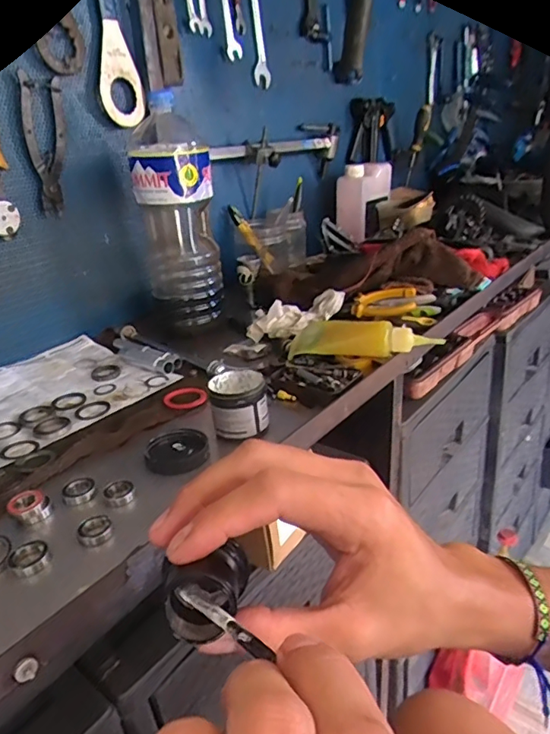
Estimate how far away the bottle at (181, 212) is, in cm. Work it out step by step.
Opposite edges: (158, 90), (193, 331)
True size ≈ 32.7 cm
Size in the image = √((193 − 158)² + (331 − 90)²) = 244 px
Focal length ≈ 520 px
Distance = focal length × true size / size in the image = 520 × 32.7 / 244 = 69.7 cm
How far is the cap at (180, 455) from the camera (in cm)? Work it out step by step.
Opposite edges: (144, 454), (209, 454)
True size ≈ 5.9 cm
Size in the image = 209 − 144 = 65 px
Distance = focal length × true size / size in the image = 520 × 5.9 / 65 = 47.2 cm
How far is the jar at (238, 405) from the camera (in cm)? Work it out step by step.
Opposite edges: (239, 368), (239, 441)
True size ≈ 6.9 cm
Size in the image = 441 − 368 = 73 px
Distance = focal length × true size / size in the image = 520 × 6.9 / 73 = 49.2 cm
